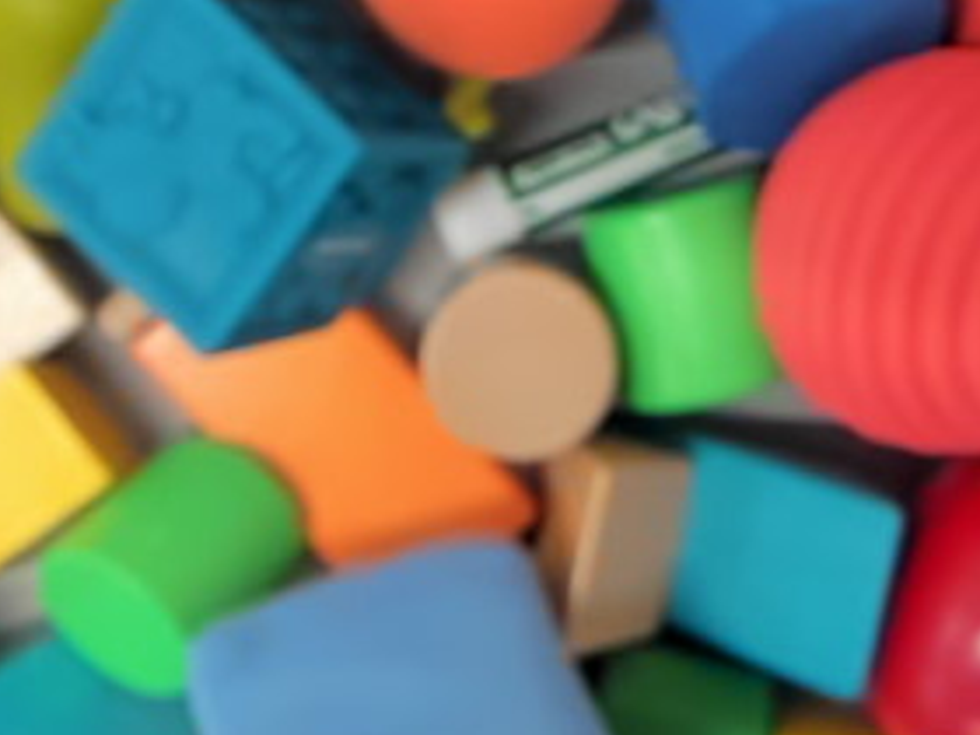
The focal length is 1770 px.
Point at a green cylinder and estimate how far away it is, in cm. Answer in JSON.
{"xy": [194, 537], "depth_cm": 38.5}
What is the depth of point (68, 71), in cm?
35.6
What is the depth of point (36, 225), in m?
0.392
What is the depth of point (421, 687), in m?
0.356
